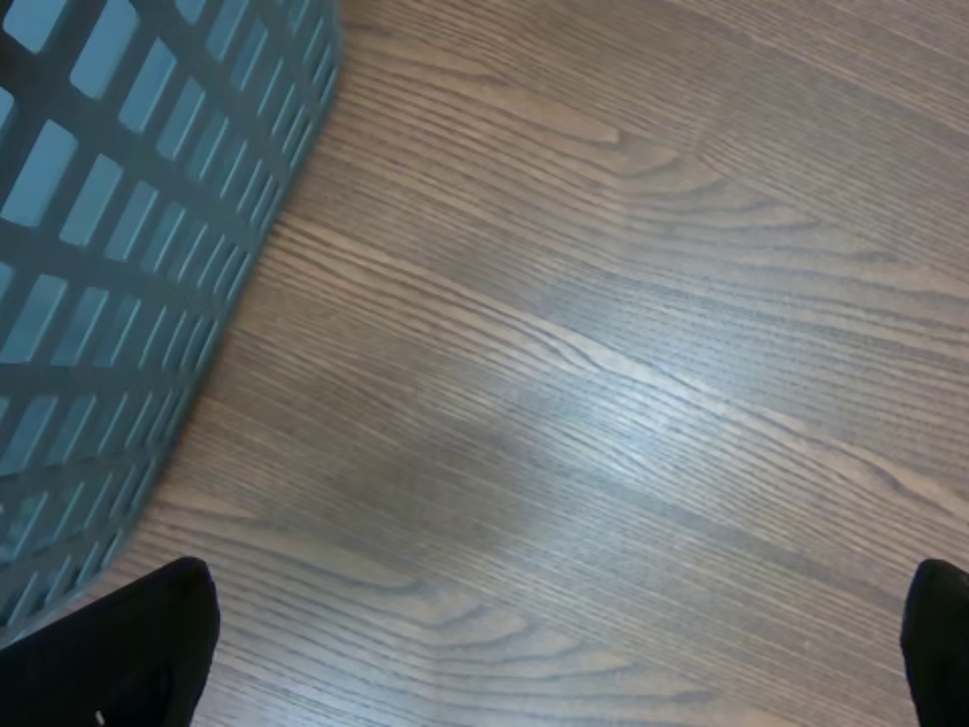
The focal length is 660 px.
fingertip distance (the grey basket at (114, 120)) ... 18.1 cm
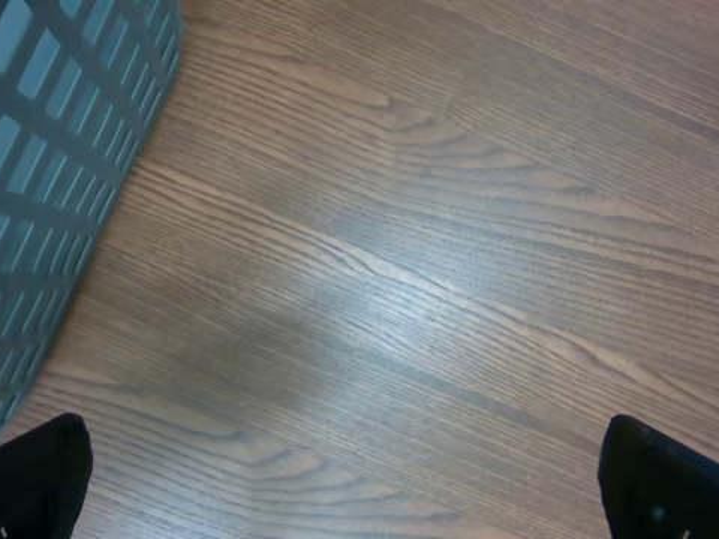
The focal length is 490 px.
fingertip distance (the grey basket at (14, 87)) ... 17.6 cm
